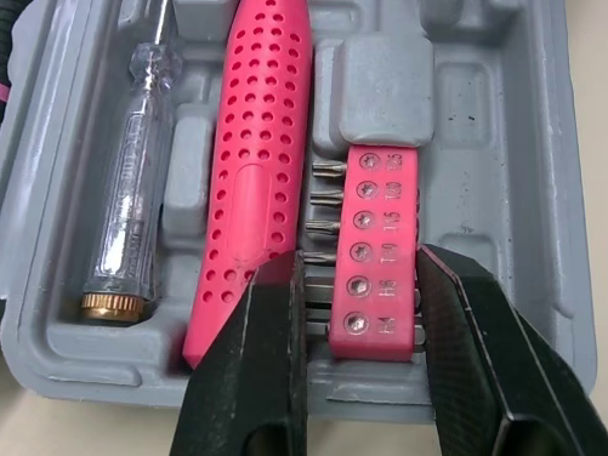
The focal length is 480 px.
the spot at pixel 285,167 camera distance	4 in
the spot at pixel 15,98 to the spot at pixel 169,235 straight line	2 in
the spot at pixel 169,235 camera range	5 in
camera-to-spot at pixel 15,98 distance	5 in
